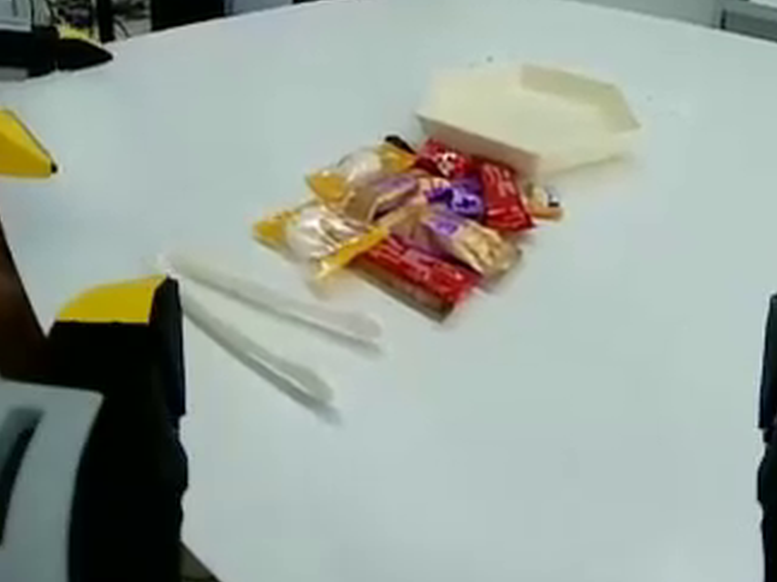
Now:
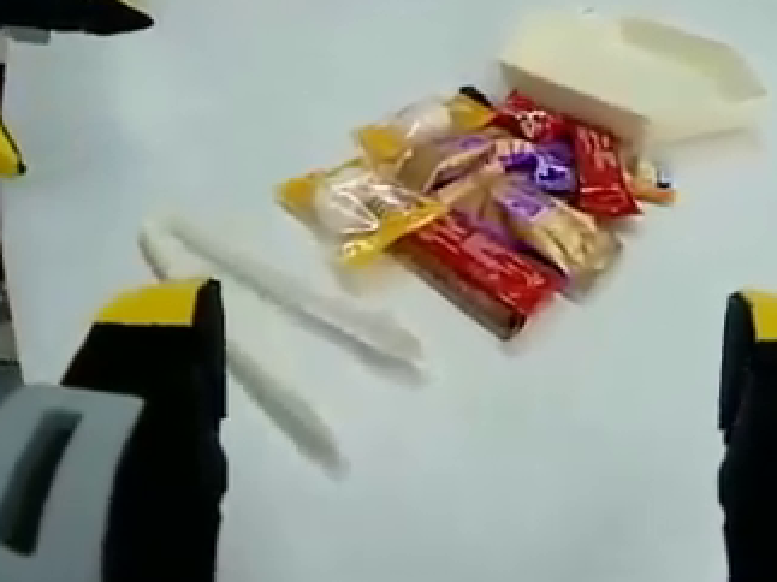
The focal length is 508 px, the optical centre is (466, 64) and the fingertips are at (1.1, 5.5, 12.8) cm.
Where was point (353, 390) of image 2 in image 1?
[335, 363]
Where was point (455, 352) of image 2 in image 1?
[403, 333]
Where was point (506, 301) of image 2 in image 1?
[438, 293]
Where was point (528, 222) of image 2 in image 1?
[448, 238]
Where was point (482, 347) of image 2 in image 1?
[423, 328]
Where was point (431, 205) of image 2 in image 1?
[375, 231]
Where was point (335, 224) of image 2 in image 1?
[304, 250]
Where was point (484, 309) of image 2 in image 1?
[422, 301]
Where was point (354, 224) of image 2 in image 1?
[319, 249]
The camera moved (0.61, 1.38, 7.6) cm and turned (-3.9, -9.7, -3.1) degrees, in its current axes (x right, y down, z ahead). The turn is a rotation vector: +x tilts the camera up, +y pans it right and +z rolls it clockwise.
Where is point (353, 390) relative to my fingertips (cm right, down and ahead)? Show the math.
In image 1: (335, 363)
Lens distortion: noticeable, but triangulation still works here
With the camera's turn undone = (335, 363) rotated by (3.9, 9.7, 3.1) degrees = (413, 305)
Disparity in y = 305 − 390 = -85 px
Pixels from centre = 305 − 64 = 241 px
Depth = (focal length × move down − pixels from centre × move ahead) ÷ disparity = (508 × 1.38 − 241 × 7.6) ÷ (-85) = (701.04 − 1831.6) ÷ (-85) = -1130.56 ÷ (-85) = 13.3 cm
Right of the camera ≈ -3.6 cm
Down from the camera ≈ 10.3 cm
Offset = (right, down, depth) − fingertips = (-3.6, 10.3, 13.3) − (1.1, 5.5, 12.8) = (-4.7, 4.8, 0.5) cm
Would the fingertips close on that exact spot? no
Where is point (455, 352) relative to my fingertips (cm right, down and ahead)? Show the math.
In image 1: (403, 333)
Lens distortion: noticeable, but triangulation still works here
With the camera's turn undone = (403, 333) rotated by (3.9, 9.7, 3.1) degrees = (477, 287)
Disparity in y = 287 − 352 = -65 px
Pixels from centre = 287 − 64 = 223 px
Depth = (focal length × move down − pixels from centre × move ahead) ÷ disparity = (508 × 1.38 − 223 × 7.6) ÷ (-65) = (701.04 − 1694.8) ÷ (-65) = -993.76 ÷ (-65) = 15.3 cm
Right of the camera ≈ -0.3 cm
Down from the camera ≈ 9.9 cm
Offset = (right, down, depth) − fingertips = (-0.3, 9.9, 15.3) − (1.1, 5.5, 12.8) = (-1.4, 4.4, 2.5) cm
Would the fingertips close on that exact spot? no
